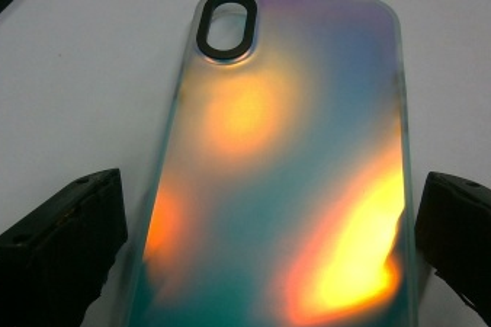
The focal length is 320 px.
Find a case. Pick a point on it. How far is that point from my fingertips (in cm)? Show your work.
Where the fingertips would meet: pixel (268, 195), depth ≈ 11.4 cm
Case: pixel (282, 202), depth ≈ 9.0 cm
Forward = object depth - fingertip depth = 9.0 - 11.4 = -2.4 cm
Right of the fingertips ≈ 0.2 cm
Down from the fingertips ≈ 0.1 cm
Straight-line distance = √(forward² + right² + down²) = √((-2.4)² + 0.2² + 0.1²) = 2.4 cm
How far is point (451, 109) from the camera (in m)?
0.11
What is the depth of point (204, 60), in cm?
11.8
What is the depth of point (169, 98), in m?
0.11
